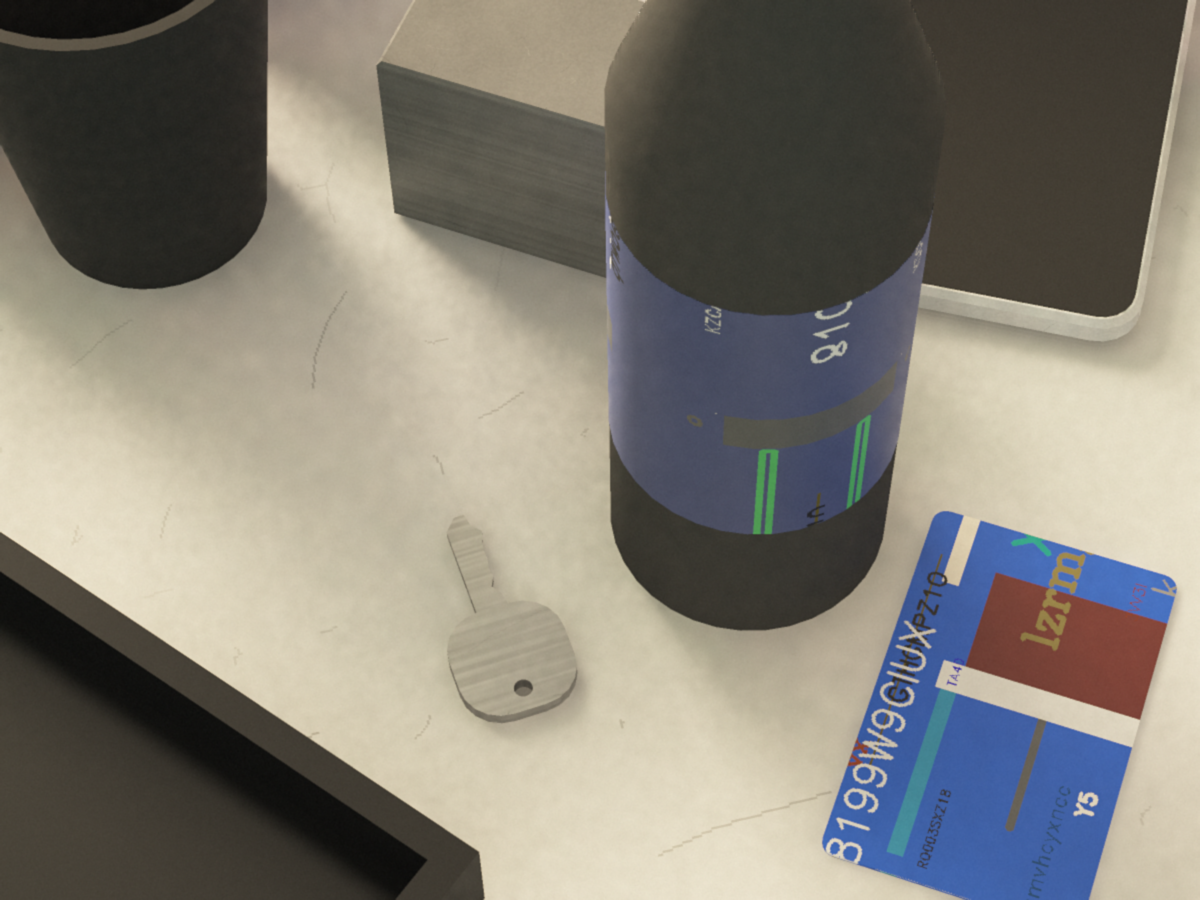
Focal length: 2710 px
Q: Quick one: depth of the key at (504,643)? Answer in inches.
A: 22.5 inches.
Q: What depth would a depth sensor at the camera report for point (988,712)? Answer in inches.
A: 22.2 inches.
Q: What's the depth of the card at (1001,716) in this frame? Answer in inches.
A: 22.2 inches.
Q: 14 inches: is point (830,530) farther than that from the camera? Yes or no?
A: Yes.
